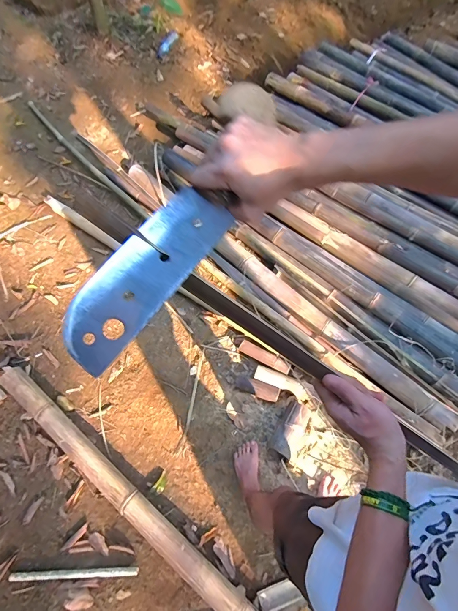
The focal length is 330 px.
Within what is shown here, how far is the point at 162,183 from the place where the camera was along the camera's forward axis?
6.523ft

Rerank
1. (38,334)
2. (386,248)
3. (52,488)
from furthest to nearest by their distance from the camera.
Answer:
(386,248) > (38,334) > (52,488)

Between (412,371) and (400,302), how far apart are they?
0.336m

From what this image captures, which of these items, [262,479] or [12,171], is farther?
[12,171]

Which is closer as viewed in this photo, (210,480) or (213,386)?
(210,480)

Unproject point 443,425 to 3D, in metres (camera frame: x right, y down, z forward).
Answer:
(0.849, 0.478, 1.307)

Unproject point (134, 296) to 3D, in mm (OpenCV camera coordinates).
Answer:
(-91, -8, 320)

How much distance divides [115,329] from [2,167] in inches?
96.73

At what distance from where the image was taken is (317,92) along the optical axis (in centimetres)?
233.3

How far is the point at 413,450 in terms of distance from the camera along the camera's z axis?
4.372 ft

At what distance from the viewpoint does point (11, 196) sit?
79.11 inches

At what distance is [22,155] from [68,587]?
2405 millimetres

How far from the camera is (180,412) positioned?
54.79 inches

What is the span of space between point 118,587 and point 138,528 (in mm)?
190

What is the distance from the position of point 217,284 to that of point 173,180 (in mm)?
786

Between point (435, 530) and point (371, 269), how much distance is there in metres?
1.515

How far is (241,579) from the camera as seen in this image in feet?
3.761

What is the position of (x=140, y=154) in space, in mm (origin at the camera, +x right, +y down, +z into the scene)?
(-607, -1035, 2293)

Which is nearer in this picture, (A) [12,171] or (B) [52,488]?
(B) [52,488]

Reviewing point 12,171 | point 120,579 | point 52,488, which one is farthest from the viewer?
point 12,171

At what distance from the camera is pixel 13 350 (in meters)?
1.482

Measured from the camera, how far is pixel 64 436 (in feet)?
4.165

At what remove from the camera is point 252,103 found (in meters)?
0.389
